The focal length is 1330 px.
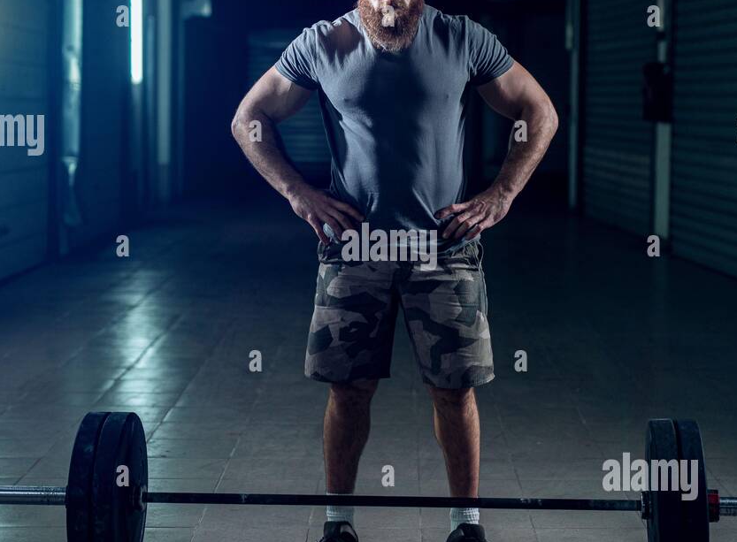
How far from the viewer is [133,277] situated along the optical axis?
1063 centimetres

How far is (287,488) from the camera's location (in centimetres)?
466

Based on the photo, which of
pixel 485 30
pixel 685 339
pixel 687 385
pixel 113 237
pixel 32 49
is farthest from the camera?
pixel 113 237

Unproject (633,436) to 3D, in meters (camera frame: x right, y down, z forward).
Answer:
(1.09, 0.68, 5.45)

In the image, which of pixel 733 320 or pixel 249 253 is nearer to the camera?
pixel 733 320

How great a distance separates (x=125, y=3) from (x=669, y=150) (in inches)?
255

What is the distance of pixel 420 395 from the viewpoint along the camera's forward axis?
6.22 m

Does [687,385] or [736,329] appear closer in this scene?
[687,385]

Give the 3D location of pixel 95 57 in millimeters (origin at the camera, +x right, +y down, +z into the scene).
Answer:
(-2769, -2169, 13542)

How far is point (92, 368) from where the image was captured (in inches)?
271

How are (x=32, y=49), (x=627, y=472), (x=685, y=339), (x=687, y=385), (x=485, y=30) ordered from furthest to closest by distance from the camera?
(x=32, y=49) > (x=685, y=339) > (x=687, y=385) > (x=627, y=472) > (x=485, y=30)

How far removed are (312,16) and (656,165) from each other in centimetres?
1258

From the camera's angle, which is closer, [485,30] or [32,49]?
[485,30]

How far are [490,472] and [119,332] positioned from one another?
369cm

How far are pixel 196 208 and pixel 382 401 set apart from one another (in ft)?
38.4

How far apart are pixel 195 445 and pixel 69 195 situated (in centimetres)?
704

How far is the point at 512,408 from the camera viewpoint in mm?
5944

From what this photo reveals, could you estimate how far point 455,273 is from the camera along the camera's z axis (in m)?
3.56

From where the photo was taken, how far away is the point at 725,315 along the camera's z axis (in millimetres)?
8711

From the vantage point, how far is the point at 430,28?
11.4 ft

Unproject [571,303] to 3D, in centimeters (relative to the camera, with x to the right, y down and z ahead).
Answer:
(140, 23, 917)

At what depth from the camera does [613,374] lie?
22.0 ft

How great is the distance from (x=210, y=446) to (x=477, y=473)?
1834 mm
